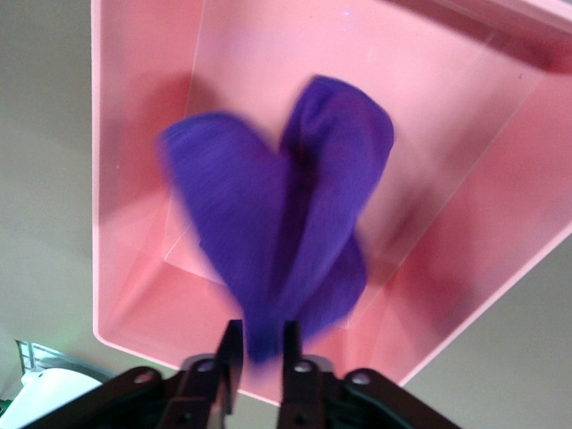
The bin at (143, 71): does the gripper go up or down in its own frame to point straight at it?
up
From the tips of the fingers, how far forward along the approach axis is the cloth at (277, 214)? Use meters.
0.020 m
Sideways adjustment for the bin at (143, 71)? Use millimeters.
left by 72 mm
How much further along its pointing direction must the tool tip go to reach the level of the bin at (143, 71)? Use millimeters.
50 mm
